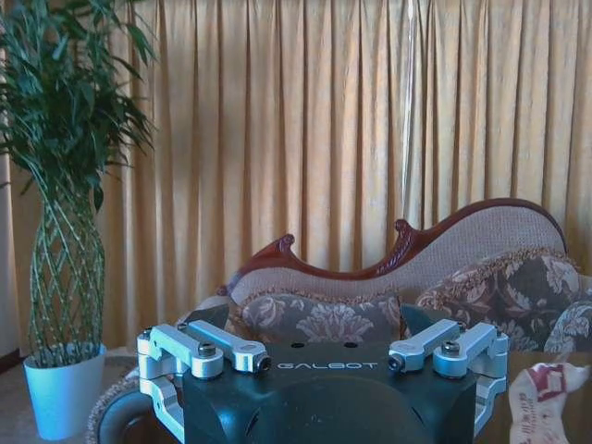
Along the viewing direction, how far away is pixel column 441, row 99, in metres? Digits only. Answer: 2.28
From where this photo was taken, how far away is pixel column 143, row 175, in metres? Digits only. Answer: 2.32
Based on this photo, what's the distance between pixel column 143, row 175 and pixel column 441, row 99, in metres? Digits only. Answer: 1.95
